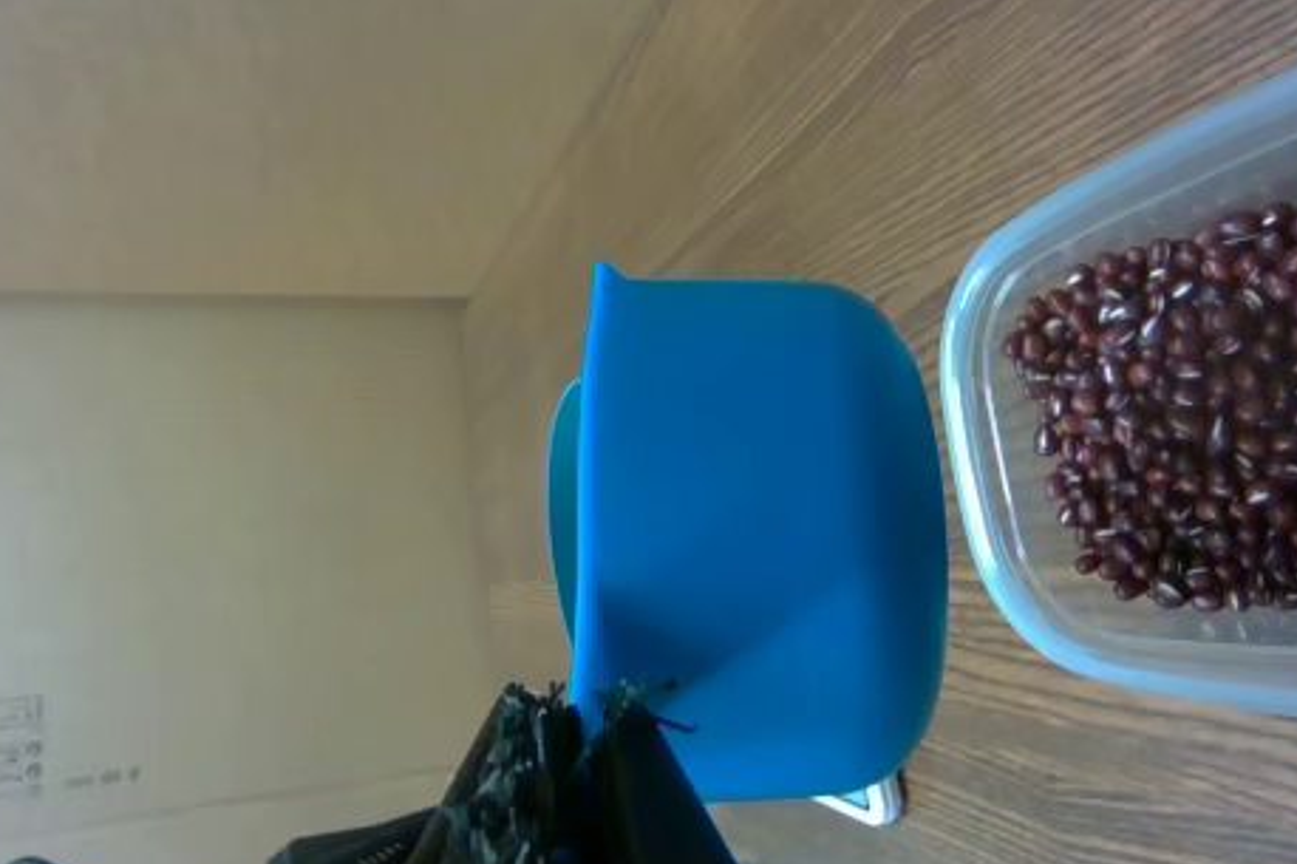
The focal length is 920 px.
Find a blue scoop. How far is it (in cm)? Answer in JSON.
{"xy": [757, 607], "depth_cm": 10.0}
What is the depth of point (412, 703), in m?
1.169
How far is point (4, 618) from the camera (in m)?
1.008
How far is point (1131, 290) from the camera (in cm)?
22.7
